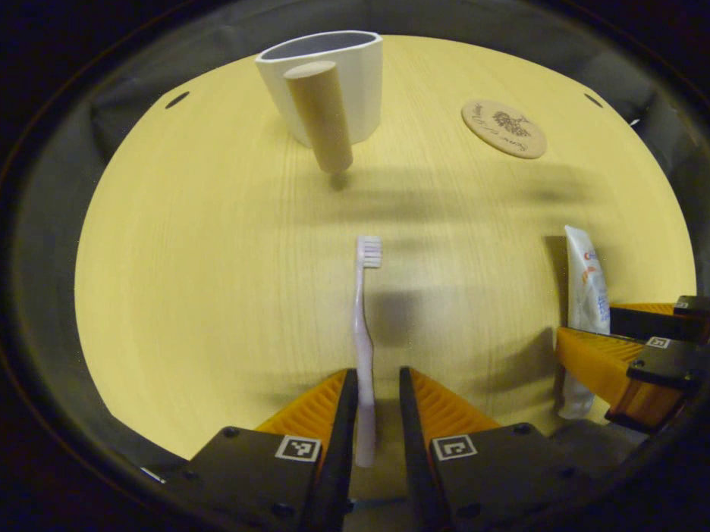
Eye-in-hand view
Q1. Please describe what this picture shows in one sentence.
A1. The picture shows a wide-angle view of a pale wood-grain table holding a toothbrush, a tube, a white cup with a wooden handle and a flat wooden coaster, with black and orange gripper fingers reaching in from the edges.

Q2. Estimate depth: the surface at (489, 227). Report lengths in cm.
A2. about 14.0 centimeters

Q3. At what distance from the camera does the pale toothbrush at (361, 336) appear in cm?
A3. about 13.1 centimeters

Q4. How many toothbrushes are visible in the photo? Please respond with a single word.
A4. One

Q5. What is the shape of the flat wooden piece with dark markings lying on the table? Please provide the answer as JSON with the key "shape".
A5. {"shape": "round"}

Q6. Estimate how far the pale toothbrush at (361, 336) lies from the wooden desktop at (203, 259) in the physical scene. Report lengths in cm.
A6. about 12.3 centimeters

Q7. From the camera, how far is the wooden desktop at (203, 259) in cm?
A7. about 14.8 centimeters

